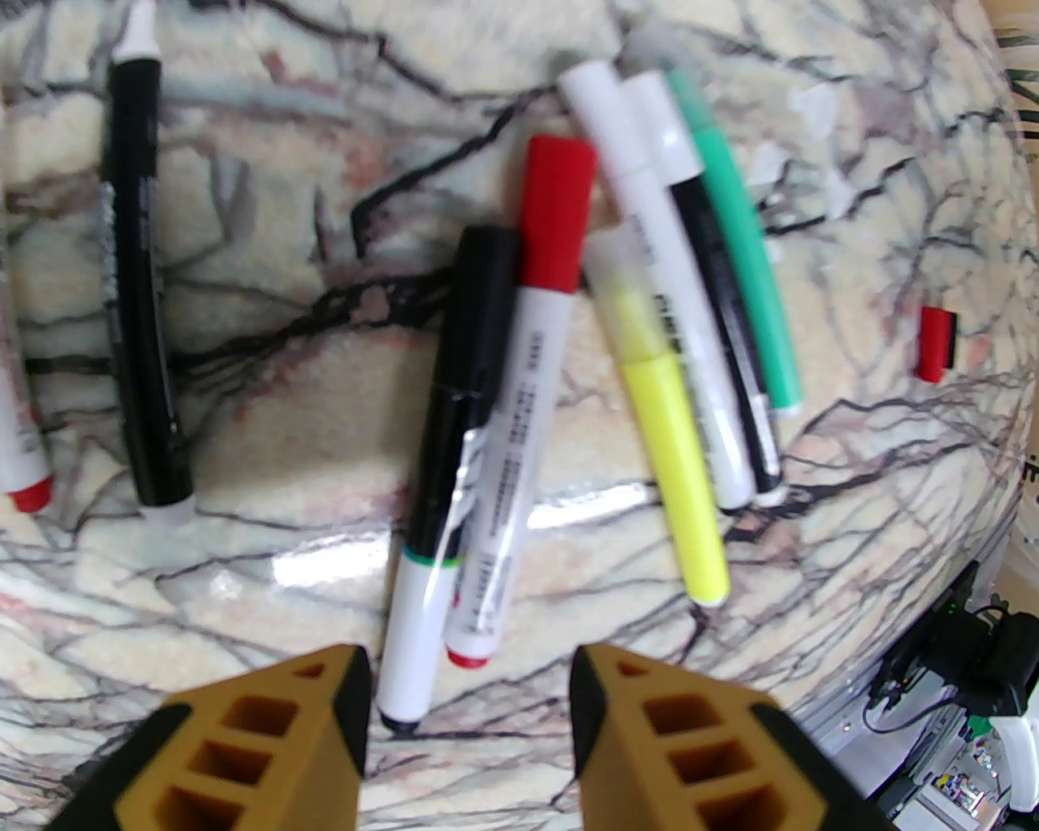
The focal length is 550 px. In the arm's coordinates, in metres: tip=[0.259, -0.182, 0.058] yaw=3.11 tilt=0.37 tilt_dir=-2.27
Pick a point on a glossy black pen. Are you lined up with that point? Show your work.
Glossy black pen: at (153, 437)
Where the gripper would land: (407, 557)
Error right in the picture ~ -0.058 m
Error up in the picture ~ 0.034 m
Picture right, in the arm's axes = (cos(yaw), sin(yaw)) = (cos(3.11), sin(3.11)) = (-1.000, 0.032)
Picture up, in the arm's axes = (-sin(yaw), cos(yaw)) = (-0.032, -1.000)
Move = error right * picture right + error up * picture up = -0.058 * (-1.000, 0.032) + 0.034 * (-0.032, -1.000) = (0.057, -0.036) m
Target = tip + move = (0.259, -0.182) + (0.057, -0.036) = (0.316, -0.218) m
Distance to move = sqrt(0.057**2 + (-0.036)**2) = 0.067 m
Lined up (within 0.02 m)? 0.067 >= 0.02, so no
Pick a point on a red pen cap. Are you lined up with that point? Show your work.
Red pen cap: at (561, 165)
Where the gripper would land: (407, 557)
Error right in the picture ~ 0.036 m
Error up in the picture ~ 0.094 m
Picture right, in the arm's axes = (cos(yaw), sin(yaw)) = (cos(3.11), sin(3.11)) = (-1.000, 0.032)
Picture up, in the arm's axes = (-sin(yaw), cos(yaw)) = (-0.032, -1.000)
Move = error right * picture right + error up * picture up = 0.036 * (-1.000, 0.032) + 0.094 * (-0.032, -1.000) = (-0.039, -0.093) m
Target = tip + move = (0.259, -0.182) + (-0.039, -0.093) = (0.220, -0.275) m
Distance to move = sqrt((-0.039)**2 + (-0.093)**2) = 0.101 m
Lined up (within 0.02 m)? 0.101 >= 0.02, so no
